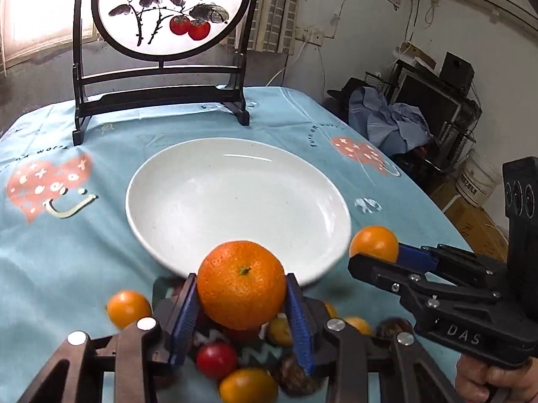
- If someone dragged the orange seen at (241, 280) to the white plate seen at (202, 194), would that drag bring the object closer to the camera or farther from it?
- Farther.
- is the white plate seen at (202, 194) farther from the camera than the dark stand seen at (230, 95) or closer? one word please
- Closer.
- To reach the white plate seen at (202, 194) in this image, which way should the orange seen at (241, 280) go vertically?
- Up.
